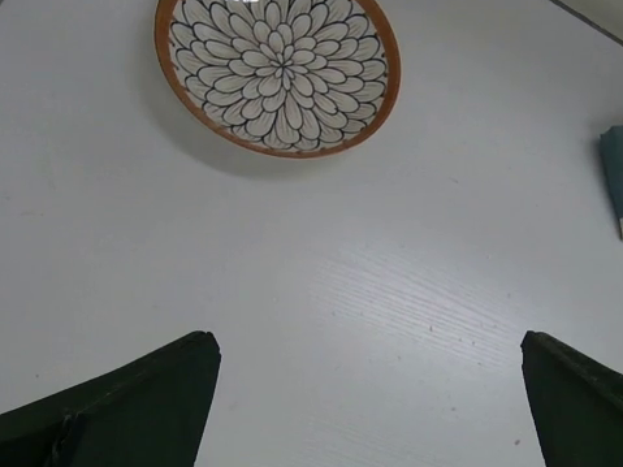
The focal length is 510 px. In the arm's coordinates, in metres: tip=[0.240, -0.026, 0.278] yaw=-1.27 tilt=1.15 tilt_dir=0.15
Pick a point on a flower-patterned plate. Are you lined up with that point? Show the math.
Flower-patterned plate: pixel (278, 57)
Going straight down, the gripper lands at: (272, 384)
Offset right in the image ≈ -0.010 m
Offset up in the image ≈ 0.284 m
Image right, in the arm's axes = (cos(yaw), sin(yaw)) = (cos(-1.27), sin(-1.27)) = (0.296, -0.955)
Image up, in the arm's axes = (-sin(yaw), cos(yaw)) = (0.955, 0.296)
Move = offset right × image right + offset up × image up = -0.010 × (0.296, -0.955) + 0.284 × (0.955, 0.296) = (0.268, 0.094) m
New position = tip + move = (0.240, -0.026) + (0.268, 0.094) = (0.508, 0.068) m
Length of the move = √(0.268² + 0.094²) = 0.284 m
Lined up (within 0.02 m)? 0.284 ≥ 0.02, so no
